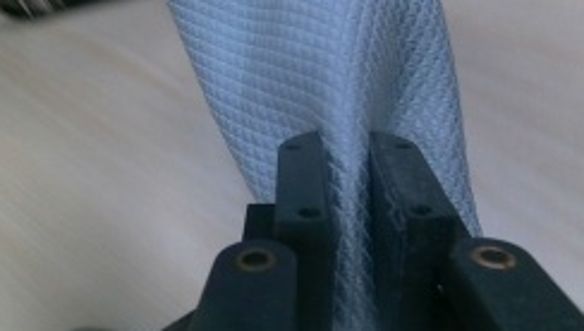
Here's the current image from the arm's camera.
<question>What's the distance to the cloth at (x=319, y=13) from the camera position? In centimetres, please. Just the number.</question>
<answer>10.1</answer>
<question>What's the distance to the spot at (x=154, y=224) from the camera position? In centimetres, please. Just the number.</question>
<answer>20.5</answer>
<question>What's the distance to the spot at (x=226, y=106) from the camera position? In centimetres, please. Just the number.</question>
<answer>12.0</answer>
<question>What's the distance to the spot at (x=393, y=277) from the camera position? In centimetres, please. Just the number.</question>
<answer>7.9</answer>
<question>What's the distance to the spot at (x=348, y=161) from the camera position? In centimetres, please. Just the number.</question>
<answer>9.5</answer>
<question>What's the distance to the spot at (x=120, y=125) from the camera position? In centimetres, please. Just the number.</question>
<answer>22.3</answer>
